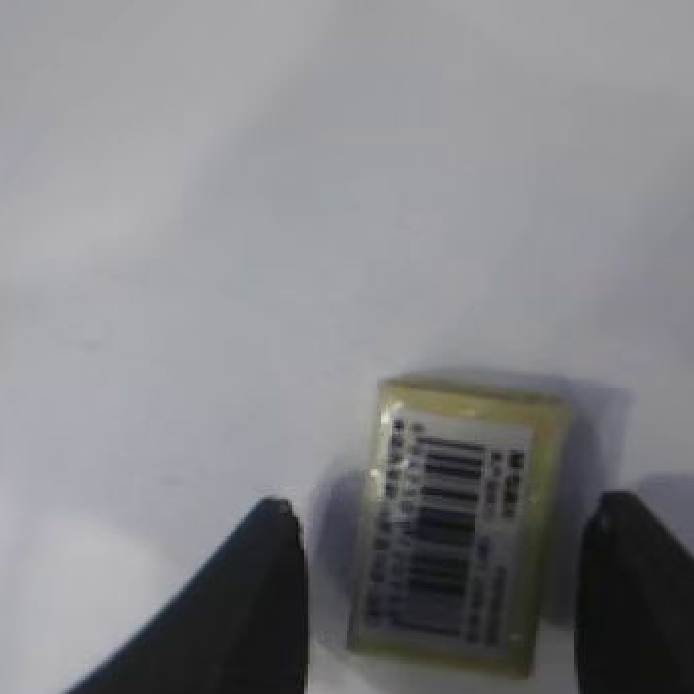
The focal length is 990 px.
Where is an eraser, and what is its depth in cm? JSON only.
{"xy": [461, 522], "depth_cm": 10.9}
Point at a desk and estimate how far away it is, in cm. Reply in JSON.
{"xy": [100, 112], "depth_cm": 12.7}
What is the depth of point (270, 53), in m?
0.124
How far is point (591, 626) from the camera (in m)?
0.111
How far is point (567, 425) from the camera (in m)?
0.112
